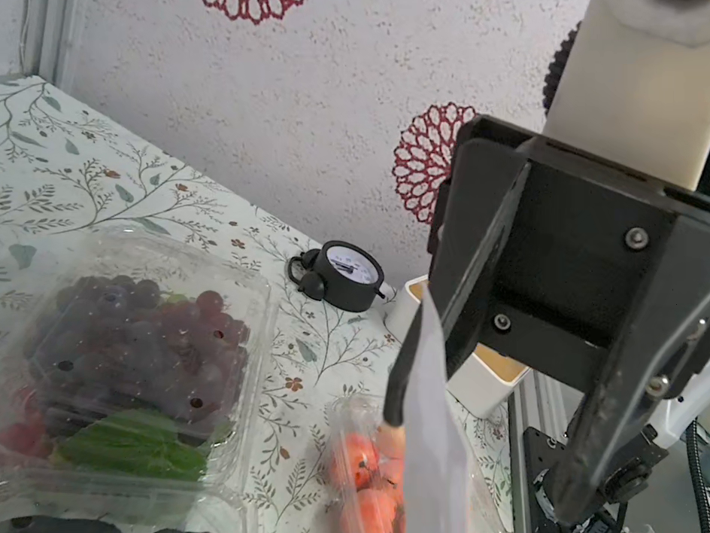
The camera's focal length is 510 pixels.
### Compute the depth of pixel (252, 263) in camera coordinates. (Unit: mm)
Approximately 614 mm.

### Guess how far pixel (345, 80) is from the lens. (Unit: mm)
Around 697 mm.

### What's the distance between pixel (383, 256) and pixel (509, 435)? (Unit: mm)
326 mm

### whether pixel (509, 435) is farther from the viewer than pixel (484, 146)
Yes

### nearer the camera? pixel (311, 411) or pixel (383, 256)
The closer one is pixel (311, 411).

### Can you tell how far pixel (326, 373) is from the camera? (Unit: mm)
Its depth is about 522 mm.

